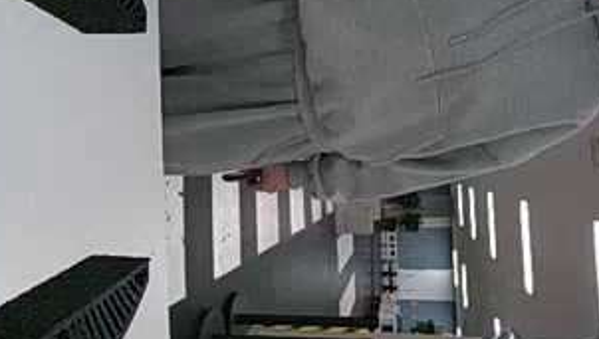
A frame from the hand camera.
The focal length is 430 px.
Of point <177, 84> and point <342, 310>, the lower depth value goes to point <177, 84>.
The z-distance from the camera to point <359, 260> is 9709 millimeters.
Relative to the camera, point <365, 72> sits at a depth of 649 millimeters.
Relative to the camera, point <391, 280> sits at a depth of 13432 millimeters.
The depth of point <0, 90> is 360 millimeters.
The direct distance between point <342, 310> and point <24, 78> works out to 6986 millimeters.
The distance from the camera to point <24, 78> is 382 millimeters.
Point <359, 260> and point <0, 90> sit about 9711 millimeters from each other.
